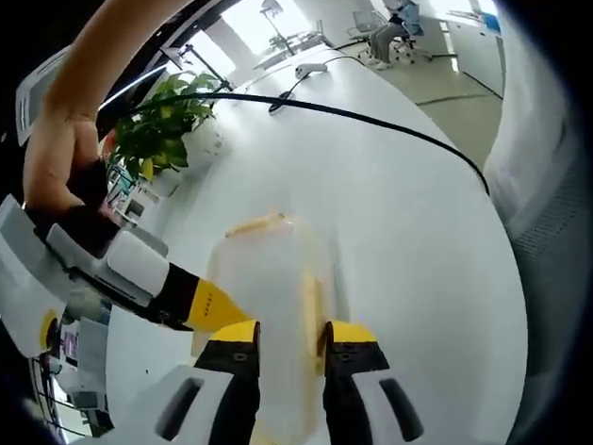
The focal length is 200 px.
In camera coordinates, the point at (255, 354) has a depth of 7.1 cm.
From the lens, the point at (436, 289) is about 13.3 cm away.
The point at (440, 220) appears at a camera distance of 16.0 cm.
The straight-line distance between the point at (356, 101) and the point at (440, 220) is 30.4 cm.
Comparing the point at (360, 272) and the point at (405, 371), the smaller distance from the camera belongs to the point at (405, 371).
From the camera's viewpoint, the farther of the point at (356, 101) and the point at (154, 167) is the point at (154, 167).
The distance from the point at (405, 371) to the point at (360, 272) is 10.5 cm.
